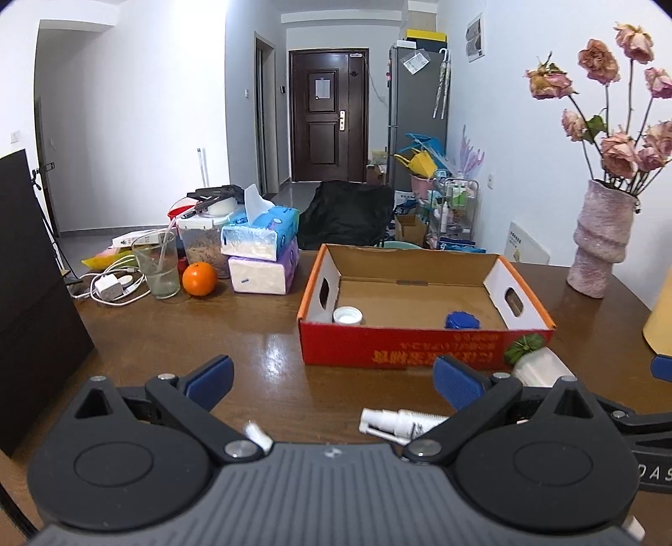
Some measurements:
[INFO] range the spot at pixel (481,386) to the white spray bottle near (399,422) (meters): 0.22
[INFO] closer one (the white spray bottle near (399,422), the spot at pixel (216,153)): white spray bottle near (399,422)
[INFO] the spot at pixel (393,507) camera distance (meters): 0.04
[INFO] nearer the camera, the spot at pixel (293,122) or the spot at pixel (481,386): spot at pixel (481,386)
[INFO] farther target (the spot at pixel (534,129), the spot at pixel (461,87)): spot at pixel (461,87)
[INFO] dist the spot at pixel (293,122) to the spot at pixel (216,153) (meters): 2.29
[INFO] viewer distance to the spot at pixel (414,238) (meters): 2.33
